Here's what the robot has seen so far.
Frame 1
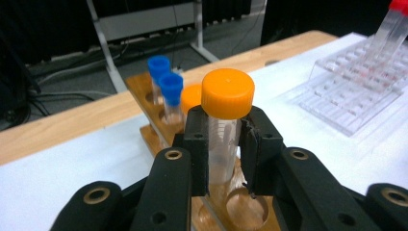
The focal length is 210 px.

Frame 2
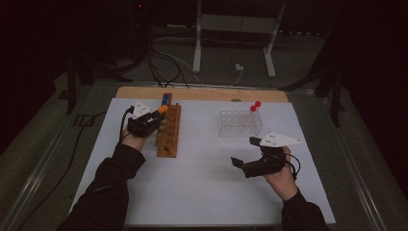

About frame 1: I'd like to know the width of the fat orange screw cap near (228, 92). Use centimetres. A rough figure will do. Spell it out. Two centimetres.
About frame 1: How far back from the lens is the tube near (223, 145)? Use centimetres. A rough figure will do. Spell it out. Nine centimetres.
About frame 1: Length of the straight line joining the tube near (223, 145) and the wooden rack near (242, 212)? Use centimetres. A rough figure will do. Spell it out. Five centimetres.
